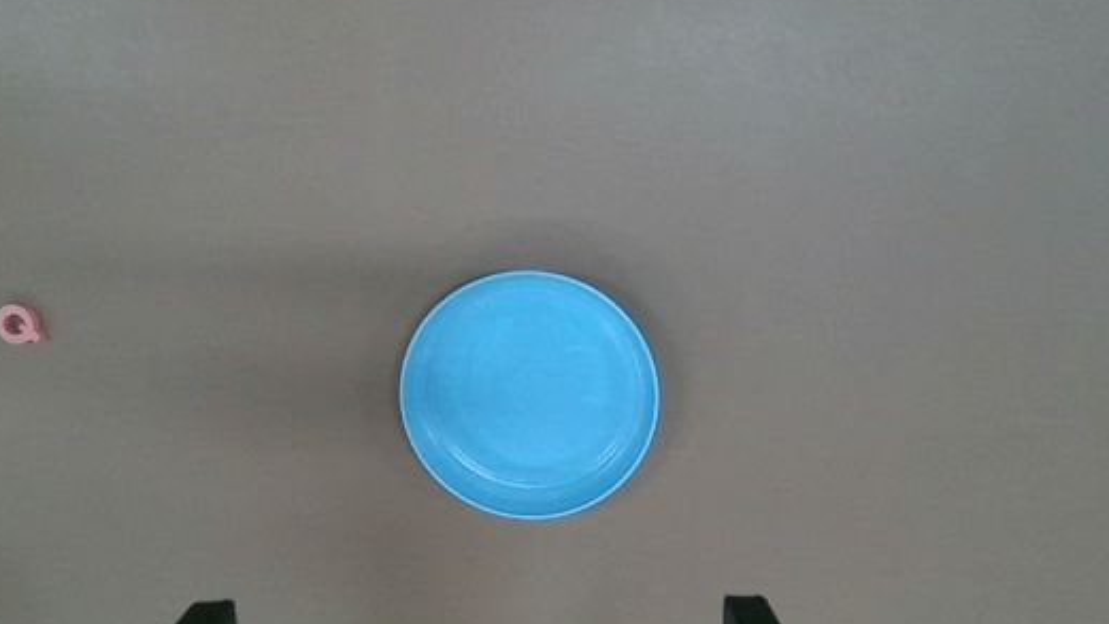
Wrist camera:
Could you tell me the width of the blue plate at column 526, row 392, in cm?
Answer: 19.9
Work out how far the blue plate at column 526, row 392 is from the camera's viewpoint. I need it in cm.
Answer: 65.2
